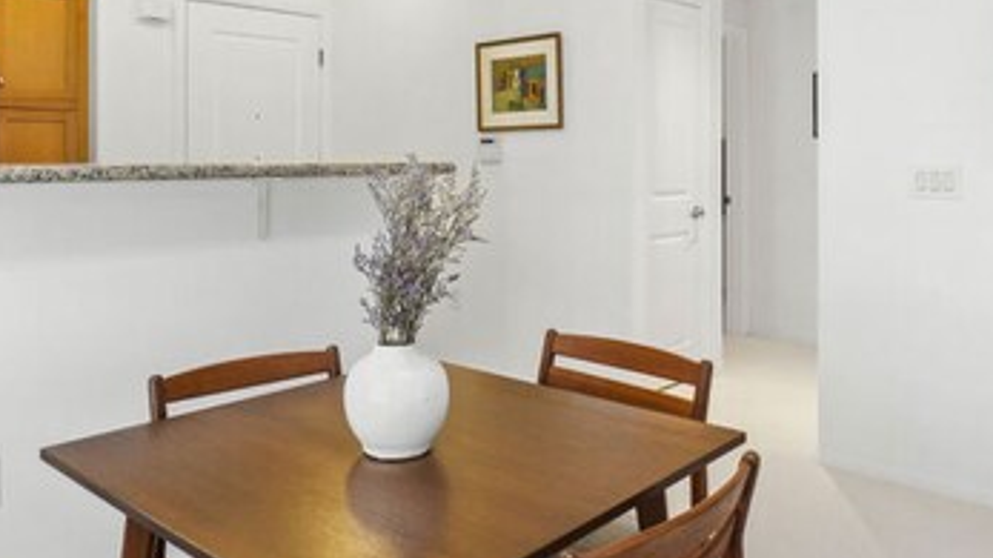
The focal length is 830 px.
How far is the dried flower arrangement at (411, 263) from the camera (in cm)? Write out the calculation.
Opposite edges: (414, 160), (414, 343)
Actual size ≈ 32.2 cm
Apparent size = 343 − 160 = 183 px
Distance from the camera = focal length × actual size ÷ apparent size = 830 × 32.2 ÷ 183 = 146.0 cm
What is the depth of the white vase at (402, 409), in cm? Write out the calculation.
Opposite edges: (396, 345), (396, 461)
Actual size ≈ 20.3 cm
Apparent size = 461 − 345 = 116 px
Distance from the camera = focal length × actual size ÷ apparent size = 830 × 20.3 ÷ 116 = 145.2 cm
